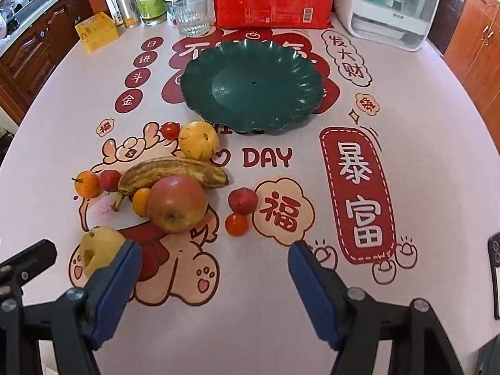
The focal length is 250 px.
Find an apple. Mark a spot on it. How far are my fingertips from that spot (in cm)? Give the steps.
Where the fingertips would meet: at (217, 246), depth ≈ 12.9 cm
Apple: at (177, 203), depth ≈ 26.0 cm
Forward = object depth - fingertip depth = 26.0 - 12.9 = 13.1 cm
Right of the fingertips ≈ -4.1 cm
Down from the fingertips ≈ -0.9 cm
Total distance = sqrt(forward^2 + right^2 + down^2) = sqrt(13.1^2 + (-4.1)^2 + (-0.9)^2) = 13.8 cm
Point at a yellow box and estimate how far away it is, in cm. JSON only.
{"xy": [96, 31], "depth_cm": 52.6}
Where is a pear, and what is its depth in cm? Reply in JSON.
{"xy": [101, 249], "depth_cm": 24.0}
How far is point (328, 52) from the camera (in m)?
0.453
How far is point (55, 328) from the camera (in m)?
0.056
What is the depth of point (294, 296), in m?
0.251
